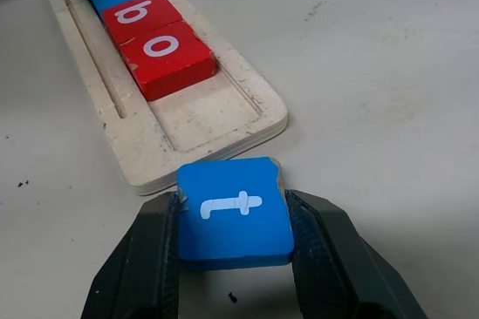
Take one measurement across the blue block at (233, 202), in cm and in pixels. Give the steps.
Actual span ≈ 3.0 cm
Edges: (230, 160), (238, 267)
Apparent span = √((238 − 230)² + (267 − 160)²) = 107 px
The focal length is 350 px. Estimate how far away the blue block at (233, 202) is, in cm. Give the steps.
Depth = focal length × actual span ÷ apparent span = 350 × 3.0 ÷ 107 = 9.8 cm
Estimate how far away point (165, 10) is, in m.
0.154
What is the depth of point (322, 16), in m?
0.150
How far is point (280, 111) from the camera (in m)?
0.116
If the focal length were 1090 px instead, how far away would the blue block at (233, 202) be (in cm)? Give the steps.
Depth = focal length × actual span ÷ apparent span = 1090 × 3.0 ÷ 107 = 30.6 cm
